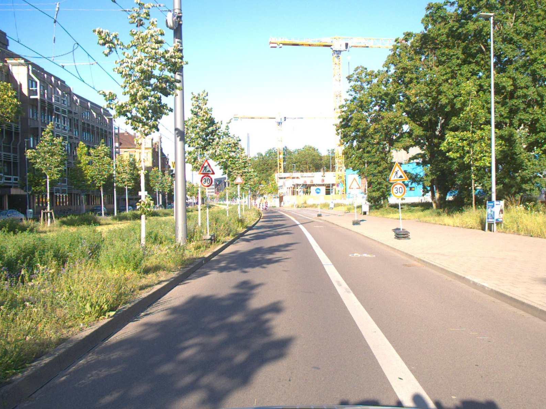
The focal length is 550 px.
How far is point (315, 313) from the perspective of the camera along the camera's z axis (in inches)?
307

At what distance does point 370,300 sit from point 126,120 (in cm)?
741

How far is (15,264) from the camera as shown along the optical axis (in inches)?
371

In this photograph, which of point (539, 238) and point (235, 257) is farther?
point (539, 238)

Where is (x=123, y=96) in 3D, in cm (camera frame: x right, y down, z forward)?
(-360, -249, 1347)

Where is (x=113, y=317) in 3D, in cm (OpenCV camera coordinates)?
(-190, 128, 664)

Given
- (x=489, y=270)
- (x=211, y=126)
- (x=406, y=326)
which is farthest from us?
(x=211, y=126)

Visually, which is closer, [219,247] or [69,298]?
[69,298]

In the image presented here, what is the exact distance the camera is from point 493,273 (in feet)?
35.7

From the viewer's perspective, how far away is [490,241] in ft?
59.2

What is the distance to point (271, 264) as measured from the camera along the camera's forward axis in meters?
13.9

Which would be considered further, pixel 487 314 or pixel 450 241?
pixel 450 241

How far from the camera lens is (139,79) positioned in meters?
13.5

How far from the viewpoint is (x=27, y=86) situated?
263 ft

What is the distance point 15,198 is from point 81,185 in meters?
10.2

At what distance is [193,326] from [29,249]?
477 cm

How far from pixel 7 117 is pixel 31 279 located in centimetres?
4044

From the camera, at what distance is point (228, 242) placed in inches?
785

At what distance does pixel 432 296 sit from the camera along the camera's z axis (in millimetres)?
9281

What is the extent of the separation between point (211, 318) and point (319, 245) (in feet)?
42.1

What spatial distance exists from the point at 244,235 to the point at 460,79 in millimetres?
17160

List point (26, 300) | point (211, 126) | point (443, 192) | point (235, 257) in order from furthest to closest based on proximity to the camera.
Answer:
1. point (443, 192)
2. point (211, 126)
3. point (235, 257)
4. point (26, 300)

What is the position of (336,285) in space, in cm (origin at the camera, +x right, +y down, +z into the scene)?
(119, 145, 1029)
